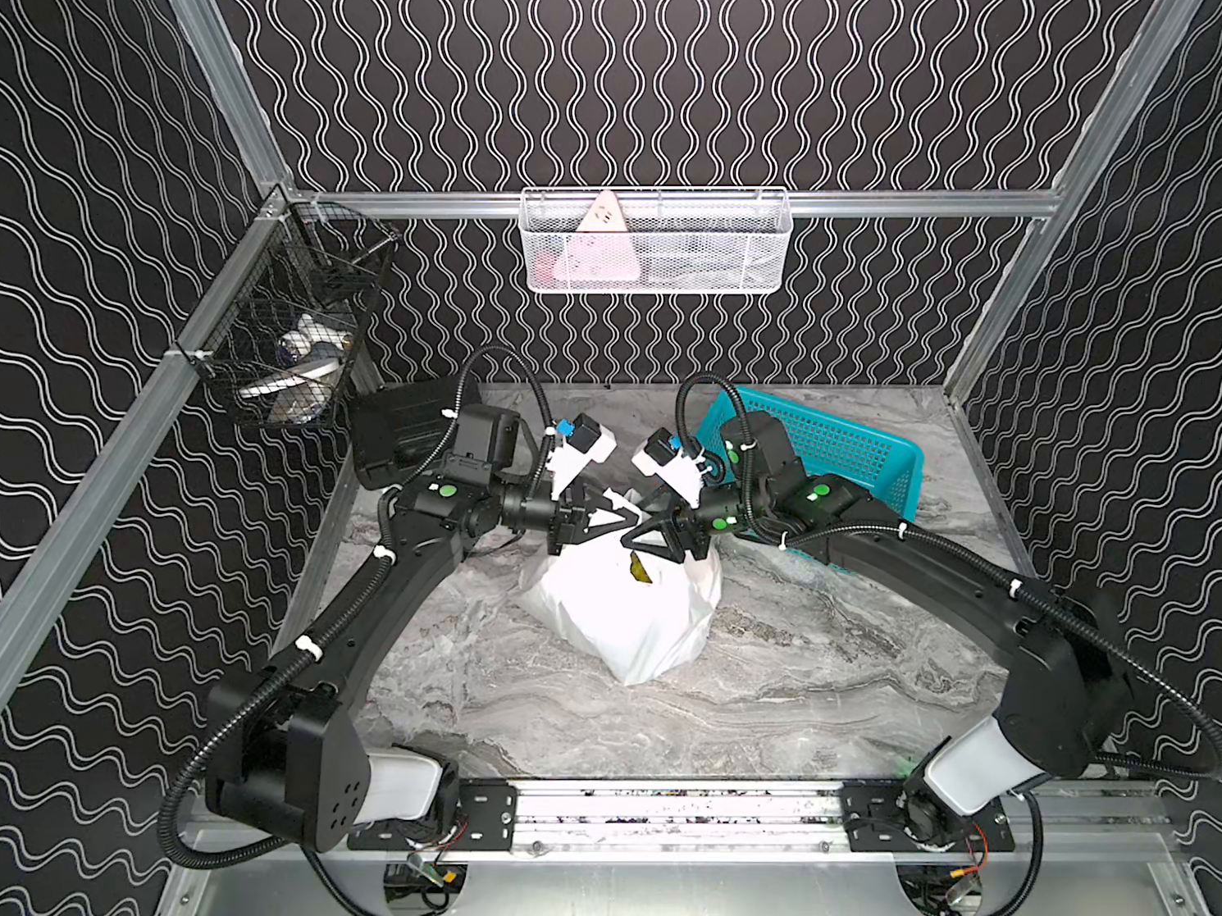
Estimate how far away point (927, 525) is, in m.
1.034
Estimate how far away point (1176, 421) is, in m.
0.742
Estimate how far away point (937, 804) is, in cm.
65.6
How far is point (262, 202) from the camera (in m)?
0.904
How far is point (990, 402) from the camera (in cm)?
116.6
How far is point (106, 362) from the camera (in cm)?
63.4
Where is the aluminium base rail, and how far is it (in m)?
(554, 822), 0.770 m
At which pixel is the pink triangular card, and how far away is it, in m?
(601, 248), 0.905 m
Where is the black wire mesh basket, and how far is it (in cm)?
(280, 339), 85.8 cm
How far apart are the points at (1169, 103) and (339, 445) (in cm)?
135.4
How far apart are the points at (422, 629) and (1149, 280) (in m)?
1.104
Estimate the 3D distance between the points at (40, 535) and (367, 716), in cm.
43.9
